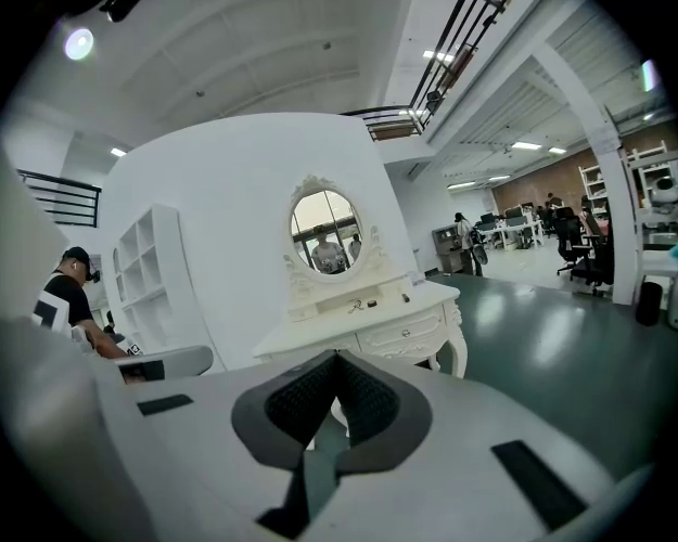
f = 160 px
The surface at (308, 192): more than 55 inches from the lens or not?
No.

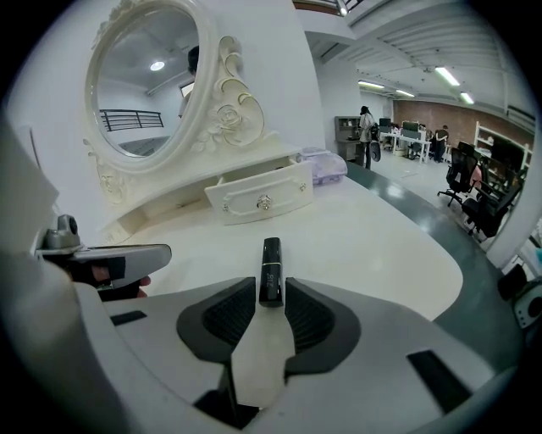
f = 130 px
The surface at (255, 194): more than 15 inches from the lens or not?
No.

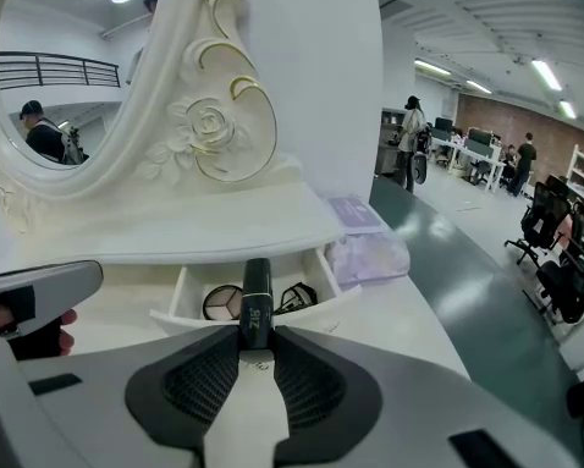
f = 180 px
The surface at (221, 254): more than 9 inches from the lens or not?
No.

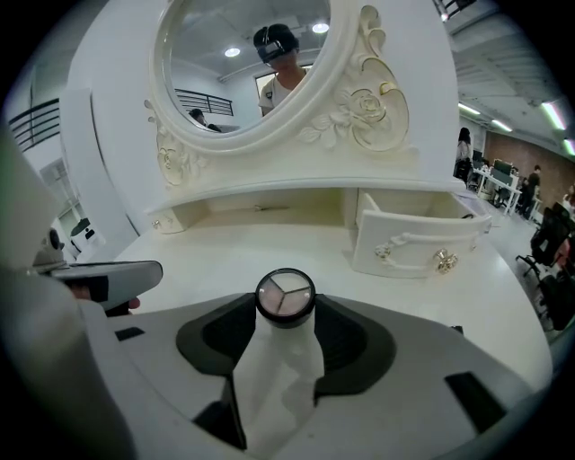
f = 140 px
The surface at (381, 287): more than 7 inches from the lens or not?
No.

